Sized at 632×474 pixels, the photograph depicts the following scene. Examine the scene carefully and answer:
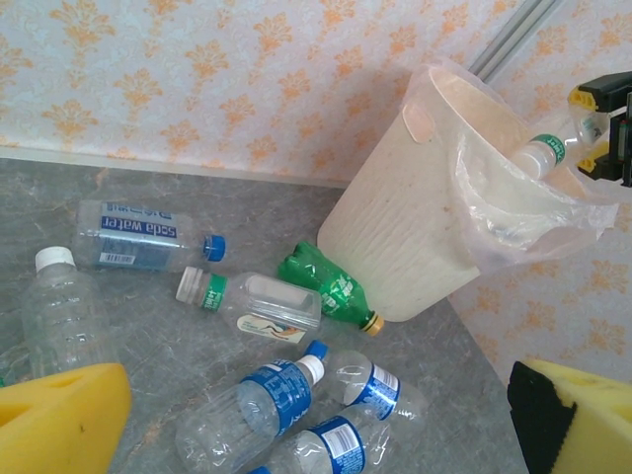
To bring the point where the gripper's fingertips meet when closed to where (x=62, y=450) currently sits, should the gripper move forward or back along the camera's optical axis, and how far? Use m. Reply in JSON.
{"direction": "back", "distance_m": 0.020}

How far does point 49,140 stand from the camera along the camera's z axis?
1.625 feet

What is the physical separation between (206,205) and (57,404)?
0.51m

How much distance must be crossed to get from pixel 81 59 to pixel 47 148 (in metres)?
0.13

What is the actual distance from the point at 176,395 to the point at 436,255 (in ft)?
1.10

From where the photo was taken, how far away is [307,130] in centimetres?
68.6

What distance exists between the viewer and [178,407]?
1.212 feet

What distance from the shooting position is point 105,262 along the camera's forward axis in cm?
40.7

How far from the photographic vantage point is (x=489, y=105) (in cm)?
59.9

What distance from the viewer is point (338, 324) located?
1.784 ft

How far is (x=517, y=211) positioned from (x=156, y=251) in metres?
0.39

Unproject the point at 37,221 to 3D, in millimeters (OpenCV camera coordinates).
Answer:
(-296, -18, 415)

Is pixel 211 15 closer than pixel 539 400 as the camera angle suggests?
No

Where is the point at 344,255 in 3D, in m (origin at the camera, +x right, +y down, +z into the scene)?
(0.048, 0.025, 0.567)

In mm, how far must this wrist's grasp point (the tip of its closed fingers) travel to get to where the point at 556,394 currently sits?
50

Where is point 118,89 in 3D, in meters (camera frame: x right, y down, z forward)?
(-0.241, -0.187, 0.484)

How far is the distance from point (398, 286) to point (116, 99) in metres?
0.45

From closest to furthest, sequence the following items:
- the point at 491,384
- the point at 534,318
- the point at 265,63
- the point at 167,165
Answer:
the point at 265,63
the point at 167,165
the point at 491,384
the point at 534,318

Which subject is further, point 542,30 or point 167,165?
point 542,30

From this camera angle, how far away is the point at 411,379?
54.9 cm

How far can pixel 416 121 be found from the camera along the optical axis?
1.505 ft

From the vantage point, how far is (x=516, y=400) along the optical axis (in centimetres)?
8.9

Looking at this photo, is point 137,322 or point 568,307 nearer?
point 137,322

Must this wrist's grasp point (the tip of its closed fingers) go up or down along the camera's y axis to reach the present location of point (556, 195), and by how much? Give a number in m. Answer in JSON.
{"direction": "up", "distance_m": 0.079}

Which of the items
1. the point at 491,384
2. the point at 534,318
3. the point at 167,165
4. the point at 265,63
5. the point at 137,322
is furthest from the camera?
the point at 534,318

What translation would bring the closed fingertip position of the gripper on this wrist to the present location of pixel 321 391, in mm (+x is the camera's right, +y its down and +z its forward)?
(11, 148, 367)

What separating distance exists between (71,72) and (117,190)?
14.3 centimetres
